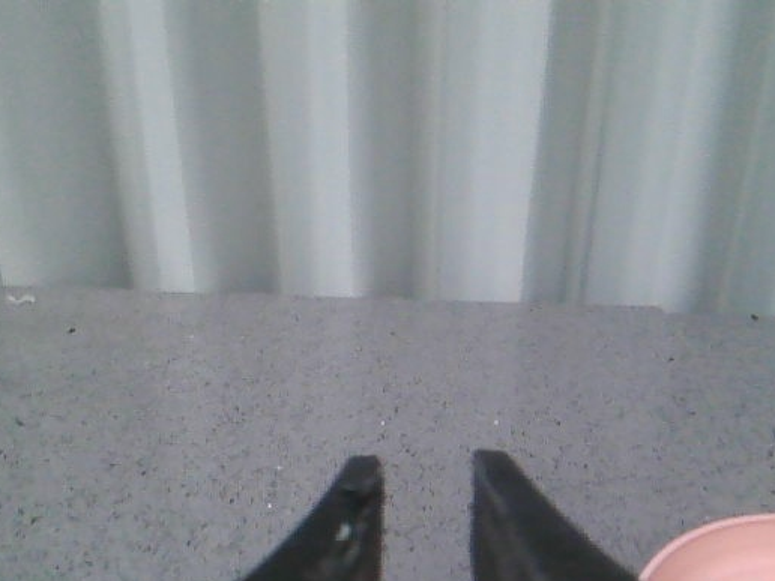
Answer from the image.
Input: To move the pink plate at column 747, row 574 toward the middle of the image, do I slide it left or right?
Output: Left
Input: Is the pink plate at column 747, row 574 neither right of the centre nor in the exact middle of the photo?
Output: No
